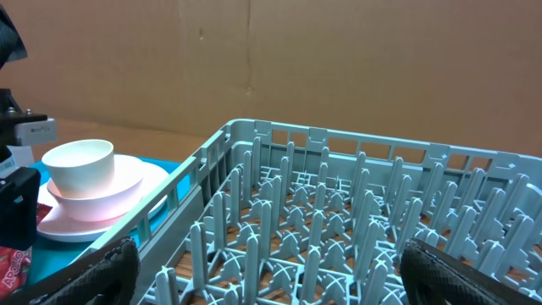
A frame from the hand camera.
(1) Select right or left: which side of the pink bowl located at [102, 196] is the gripper on in the image?
A: right
B: left
Solution: A
(2) To line up with the white cup located at [79, 165], should the gripper head left or head right?
A: right
B: left
Solution: B
